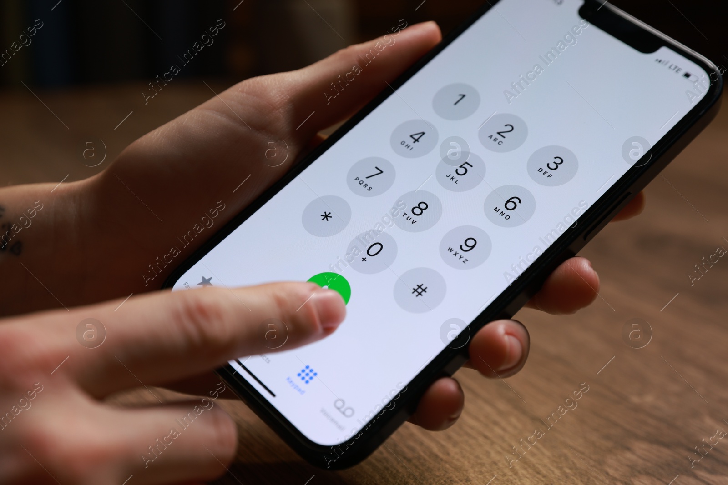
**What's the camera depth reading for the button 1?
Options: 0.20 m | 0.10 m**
0.20 m

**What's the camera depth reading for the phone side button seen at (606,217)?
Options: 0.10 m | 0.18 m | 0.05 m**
0.18 m

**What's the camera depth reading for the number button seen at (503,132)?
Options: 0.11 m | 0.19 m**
0.19 m

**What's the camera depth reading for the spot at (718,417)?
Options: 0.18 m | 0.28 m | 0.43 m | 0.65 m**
0.18 m

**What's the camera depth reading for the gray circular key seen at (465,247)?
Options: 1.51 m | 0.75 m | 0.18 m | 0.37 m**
0.18 m

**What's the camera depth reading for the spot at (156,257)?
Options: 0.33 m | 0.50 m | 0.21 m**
0.21 m

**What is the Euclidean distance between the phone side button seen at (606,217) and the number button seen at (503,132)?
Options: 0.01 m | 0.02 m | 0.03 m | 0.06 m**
0.03 m

